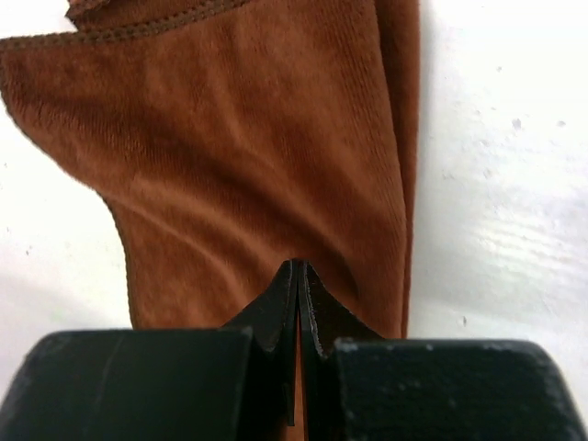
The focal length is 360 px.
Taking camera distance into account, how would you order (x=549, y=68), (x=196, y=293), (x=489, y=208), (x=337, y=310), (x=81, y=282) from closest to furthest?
(x=337, y=310) < (x=549, y=68) < (x=489, y=208) < (x=196, y=293) < (x=81, y=282)

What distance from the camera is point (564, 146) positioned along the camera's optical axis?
0.411 feet

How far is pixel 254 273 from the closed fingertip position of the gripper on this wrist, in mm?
31

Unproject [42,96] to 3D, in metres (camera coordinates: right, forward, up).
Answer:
(-0.113, 0.156, 0.057)

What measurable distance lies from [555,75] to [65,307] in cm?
29.5

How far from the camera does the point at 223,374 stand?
0.105 ft

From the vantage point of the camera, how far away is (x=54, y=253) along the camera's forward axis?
227 millimetres

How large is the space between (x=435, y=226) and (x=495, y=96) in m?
0.053

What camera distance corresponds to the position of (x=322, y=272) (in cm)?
15.8

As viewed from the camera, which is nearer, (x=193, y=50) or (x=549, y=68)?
(x=549, y=68)

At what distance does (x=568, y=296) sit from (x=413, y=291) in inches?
2.35

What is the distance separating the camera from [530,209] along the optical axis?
0.136 metres

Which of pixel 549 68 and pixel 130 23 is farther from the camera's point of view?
pixel 130 23

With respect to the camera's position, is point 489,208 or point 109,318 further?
point 109,318

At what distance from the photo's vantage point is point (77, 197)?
0.204m

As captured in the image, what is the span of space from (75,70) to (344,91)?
0.385ft

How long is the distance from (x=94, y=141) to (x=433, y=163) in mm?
145

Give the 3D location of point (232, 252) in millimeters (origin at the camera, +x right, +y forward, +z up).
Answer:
(-33, 172, -12)

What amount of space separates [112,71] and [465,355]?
0.175m

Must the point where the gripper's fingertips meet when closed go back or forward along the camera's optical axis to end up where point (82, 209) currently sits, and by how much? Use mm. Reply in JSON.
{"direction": "forward", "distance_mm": 56}

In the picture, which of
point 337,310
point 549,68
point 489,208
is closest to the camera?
point 337,310

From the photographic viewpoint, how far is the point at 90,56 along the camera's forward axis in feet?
0.501

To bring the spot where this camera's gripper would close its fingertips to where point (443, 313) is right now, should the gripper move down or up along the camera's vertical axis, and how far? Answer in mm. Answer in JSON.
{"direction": "down", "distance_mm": 22}

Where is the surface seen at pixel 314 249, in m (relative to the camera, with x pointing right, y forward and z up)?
(0.006, 0.157, -0.010)

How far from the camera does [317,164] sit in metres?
0.145

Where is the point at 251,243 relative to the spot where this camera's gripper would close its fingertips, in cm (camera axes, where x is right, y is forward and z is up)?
(-2.1, 1.5, 1.0)

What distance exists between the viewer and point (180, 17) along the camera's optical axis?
145mm
